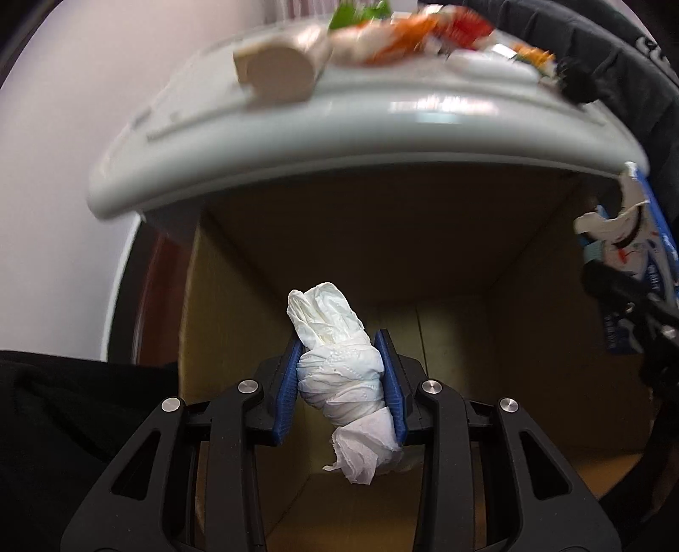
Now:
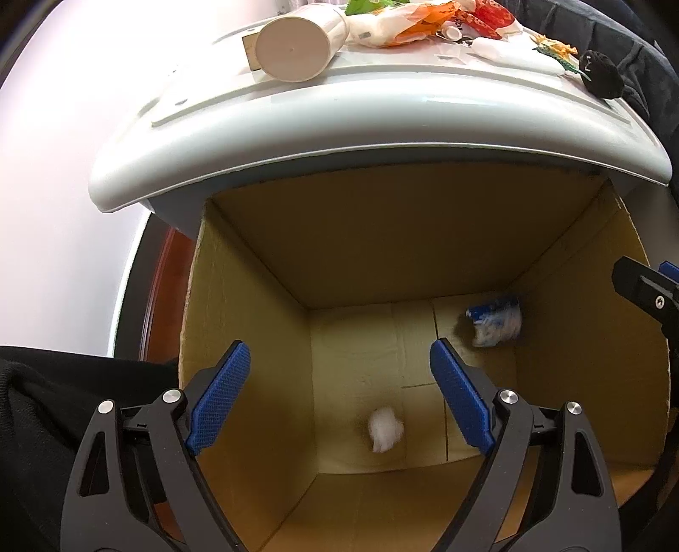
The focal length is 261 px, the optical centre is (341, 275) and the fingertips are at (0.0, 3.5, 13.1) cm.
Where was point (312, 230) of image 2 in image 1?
[300, 236]
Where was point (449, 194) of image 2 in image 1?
[428, 201]
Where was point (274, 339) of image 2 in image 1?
[263, 340]
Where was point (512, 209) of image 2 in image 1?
[489, 213]
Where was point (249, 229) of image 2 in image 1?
[240, 236]
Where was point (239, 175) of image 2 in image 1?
[233, 187]
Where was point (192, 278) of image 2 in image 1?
[189, 284]
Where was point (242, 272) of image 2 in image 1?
[234, 277]
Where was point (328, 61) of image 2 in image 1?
[315, 79]
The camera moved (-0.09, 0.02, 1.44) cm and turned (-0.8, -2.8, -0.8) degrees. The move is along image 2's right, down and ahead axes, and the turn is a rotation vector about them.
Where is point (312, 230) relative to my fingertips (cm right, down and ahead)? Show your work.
Same point in image 1: (300, 236)
Lens distortion: small
With the camera's turn undone = (300, 236) rotated by (0.8, 2.8, 0.8) degrees = (313, 232)
Parallax in y = 232 - 230 = 2 px, too small to triangulate
Depth by eye ≈ 21.4 cm
Right of the camera = (x - centre x) · depth / focal length = (312 - 341) · 21.4 / 261 = -2.4 cm
Down from the camera = (y - centre y) · depth / focal length = (230 - 275) · 21.4 / 261 = -3.7 cm
From the fingertips = (right, down, depth) - fingertips = (-2.4, -3.7, 21.4) - (0.0, 3.5, 13.1) = (-2.4, -7.2, 8.3) cm
Is that point where the fingertips would close? no
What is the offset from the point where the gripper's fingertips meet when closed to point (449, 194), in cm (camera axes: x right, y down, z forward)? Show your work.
Same point in image 1: (428, 201)
Lens distortion: small
With the camera's turn undone = (428, 201) rotated by (0.8, 2.8, 0.8) degrees = (444, 197)
Parallax in x = 444 - 449 = -5 px, too small to triangulate
Depth by eye ≈ 17.3 cm
Right of the camera ≈ 7.9 cm
Down from the camera ≈ -5.9 cm
From the fingertips = (right, down, depth) - fingertips = (7.9, -5.9, 17.3) - (0.0, 3.5, 13.1) = (7.9, -9.4, 4.2) cm
Is that point where the fingertips would close? no
